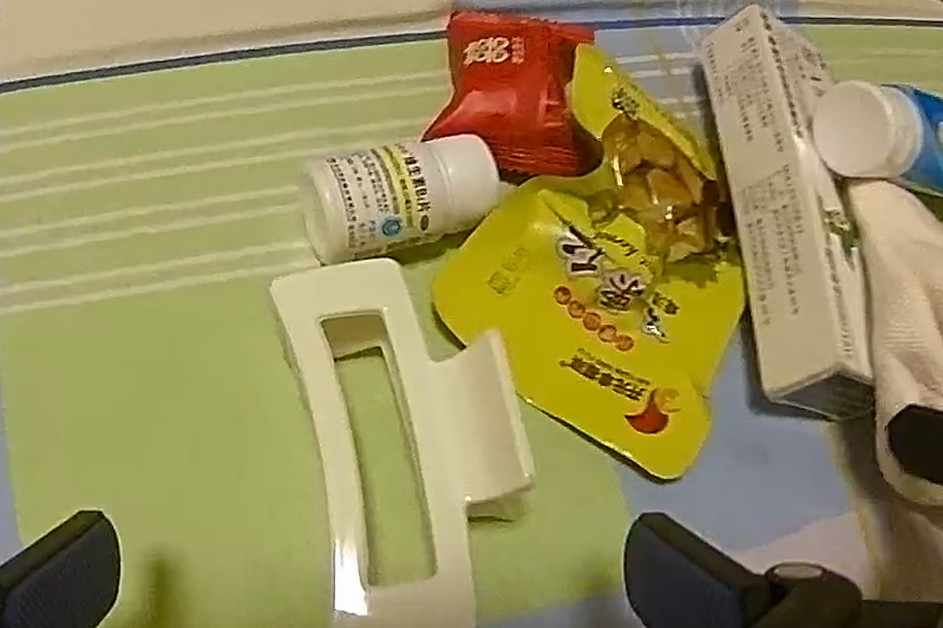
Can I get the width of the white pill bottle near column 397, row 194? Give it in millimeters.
Around 27 mm
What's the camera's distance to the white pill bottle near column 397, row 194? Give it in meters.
Around 0.216 m
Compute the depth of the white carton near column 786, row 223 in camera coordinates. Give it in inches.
Around 8.9 in
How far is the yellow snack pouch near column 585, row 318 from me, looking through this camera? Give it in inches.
Around 9.1 in
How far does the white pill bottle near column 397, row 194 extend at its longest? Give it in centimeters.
Around 5.1 cm
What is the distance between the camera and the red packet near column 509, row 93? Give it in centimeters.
Around 23.9 cm
